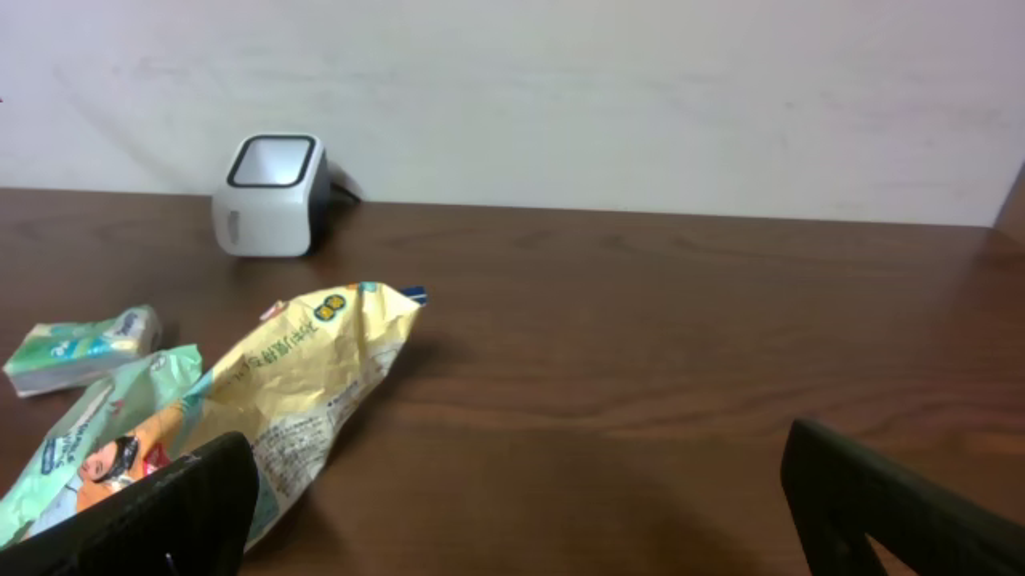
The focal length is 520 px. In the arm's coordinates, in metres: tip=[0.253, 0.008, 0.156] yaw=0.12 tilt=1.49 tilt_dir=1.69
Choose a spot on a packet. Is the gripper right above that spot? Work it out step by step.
Packet: at (80, 352)
Spot straight below the gripper: below the picture
Error right in the picture ≈ -0.267 m
Error up in the picture ≈ 0.192 m
Picture right, in the arm's axes = (cos(yaw), sin(yaw)) = (cos(0.12), sin(0.12)) = (0.993, 0.120)
Picture up, in the arm's axes = (-sin(yaw), cos(yaw)) = (-0.120, 0.993)
Move = error right · picture right + error up · picture up = -0.267 · (0.993, 0.120) + 0.192 · (-0.120, 0.993) = (-0.288, 0.159) m
Goal = tip + move = (0.253, 0.008) + (-0.288, 0.159) = (-0.035, 0.167) m
Distance to move = √((-0.288)² + 0.159²) = 0.329 m
Lined up (within 0.02 m)? 0.329 ≥ 0.02, so no
